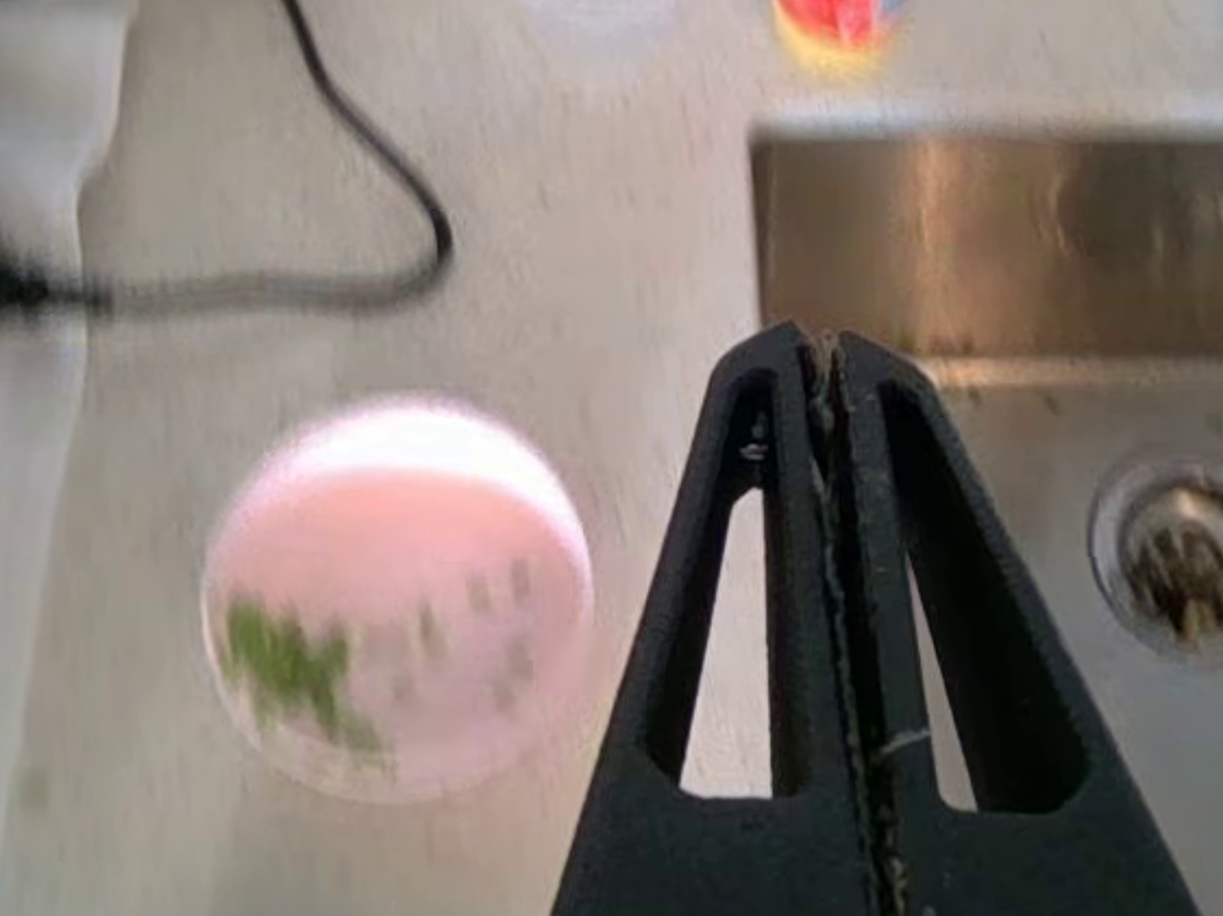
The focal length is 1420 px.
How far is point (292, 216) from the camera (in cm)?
53.5
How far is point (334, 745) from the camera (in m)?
0.444
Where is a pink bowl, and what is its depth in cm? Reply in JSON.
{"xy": [401, 599], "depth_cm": 47.8}
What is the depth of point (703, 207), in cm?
54.5
